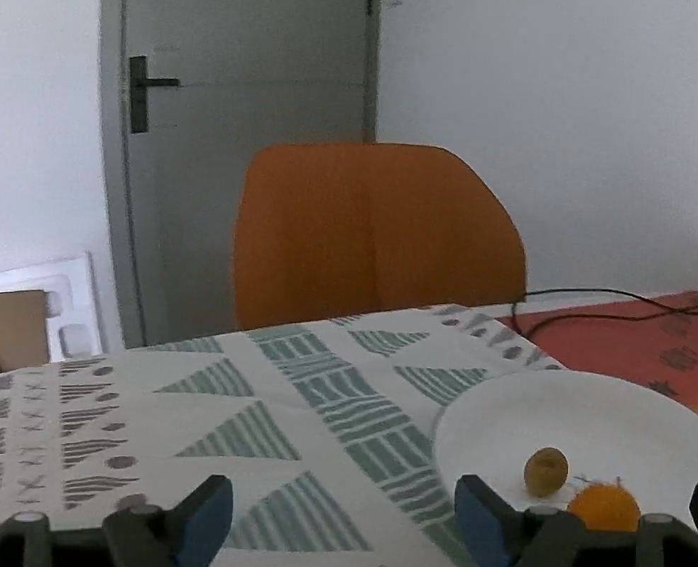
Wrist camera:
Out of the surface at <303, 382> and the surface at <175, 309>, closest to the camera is the surface at <303, 382>.
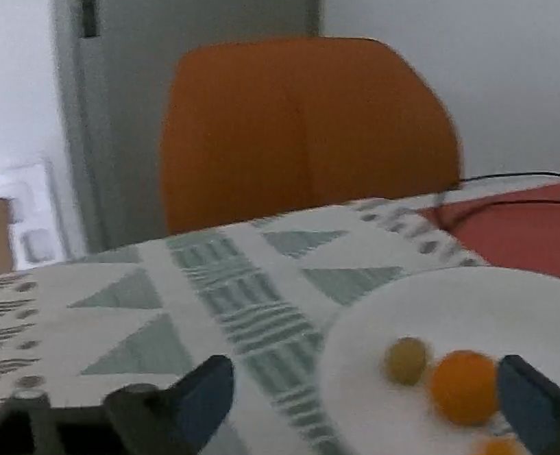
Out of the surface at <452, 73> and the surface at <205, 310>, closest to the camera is the surface at <205, 310>.
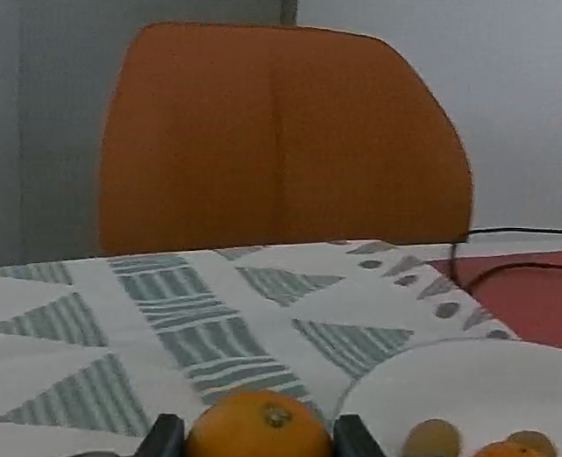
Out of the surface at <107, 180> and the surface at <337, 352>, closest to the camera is the surface at <337, 352>.
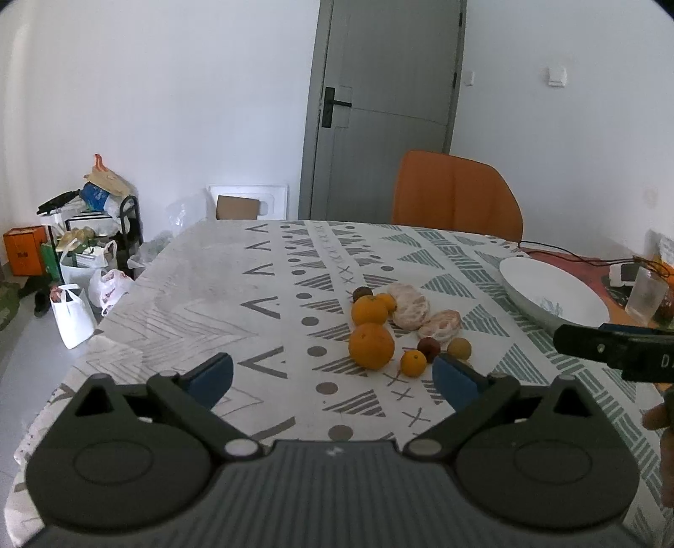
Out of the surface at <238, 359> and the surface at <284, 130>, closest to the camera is the surface at <238, 359>.
